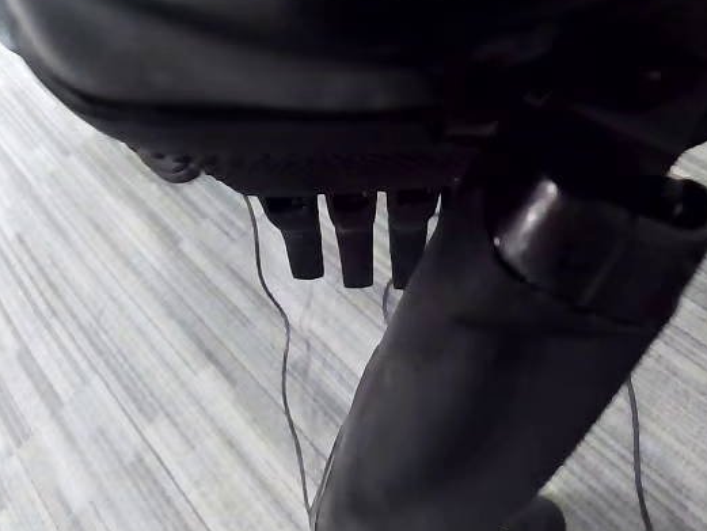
(1) The point at (137, 409) vs the point at (29, 336), which is nearer the lens?
Solution: The point at (137, 409).
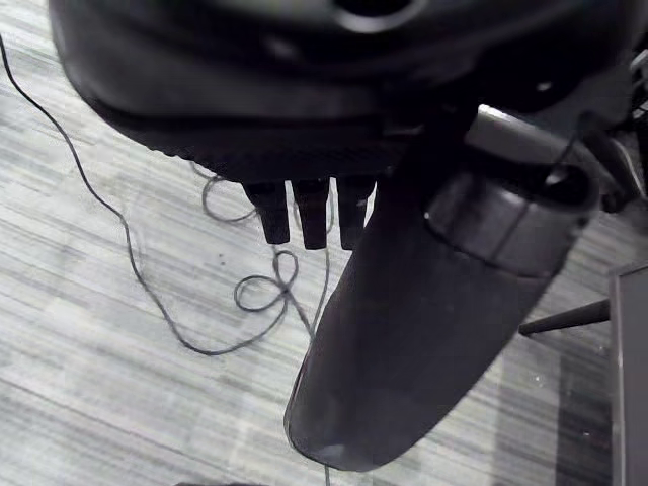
(2) The point at (214, 365) vs the point at (416, 330), which is nearer the lens?
Solution: The point at (416, 330).
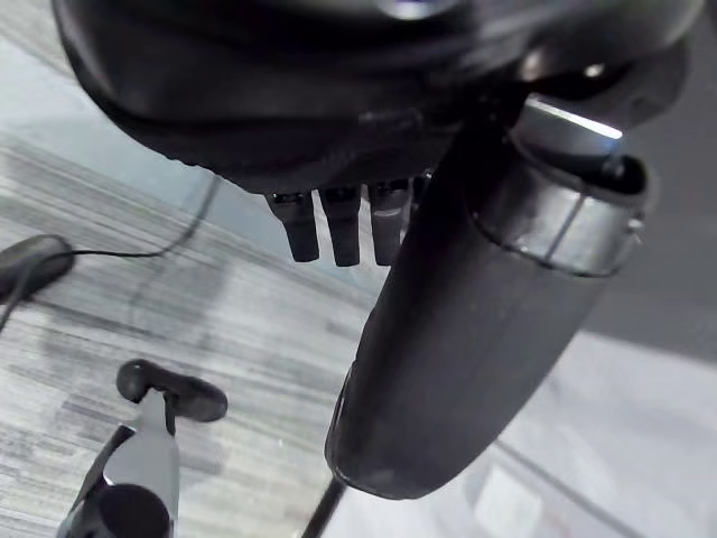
(3) The point at (306, 173) vs the point at (238, 432), which is nearer the lens?
Solution: The point at (306, 173).
